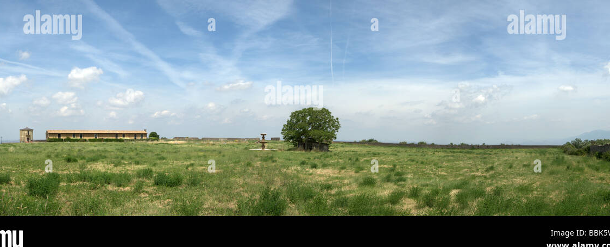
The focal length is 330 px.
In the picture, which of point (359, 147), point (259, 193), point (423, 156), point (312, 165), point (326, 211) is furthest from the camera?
point (359, 147)

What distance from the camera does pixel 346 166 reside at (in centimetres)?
2214

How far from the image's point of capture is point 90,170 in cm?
1706

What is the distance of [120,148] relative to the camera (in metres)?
44.3

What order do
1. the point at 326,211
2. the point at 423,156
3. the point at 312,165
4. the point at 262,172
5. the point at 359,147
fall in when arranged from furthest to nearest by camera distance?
the point at 359,147
the point at 423,156
the point at 312,165
the point at 262,172
the point at 326,211

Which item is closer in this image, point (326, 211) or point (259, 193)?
point (326, 211)

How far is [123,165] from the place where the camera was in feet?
69.7

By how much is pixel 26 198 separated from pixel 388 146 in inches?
2596

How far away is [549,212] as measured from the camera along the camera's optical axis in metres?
8.41

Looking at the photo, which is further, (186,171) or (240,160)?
(240,160)

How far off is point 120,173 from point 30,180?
12.7ft

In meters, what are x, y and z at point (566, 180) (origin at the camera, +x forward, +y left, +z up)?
(14.94, -11.38, -2.47)

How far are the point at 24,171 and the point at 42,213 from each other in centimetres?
1254

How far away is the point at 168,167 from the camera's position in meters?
19.3

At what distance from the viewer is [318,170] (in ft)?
65.7

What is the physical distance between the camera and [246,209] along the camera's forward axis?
7853 mm

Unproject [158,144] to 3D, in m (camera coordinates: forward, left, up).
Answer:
(60.73, 27.13, -3.97)

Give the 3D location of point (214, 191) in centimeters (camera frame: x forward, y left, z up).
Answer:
(1098, 300, -225)

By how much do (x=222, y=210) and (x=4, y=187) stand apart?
9150 millimetres

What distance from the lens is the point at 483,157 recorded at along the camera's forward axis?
34.9m

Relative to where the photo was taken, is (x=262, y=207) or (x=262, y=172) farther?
(x=262, y=172)

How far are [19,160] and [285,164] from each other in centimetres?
1761
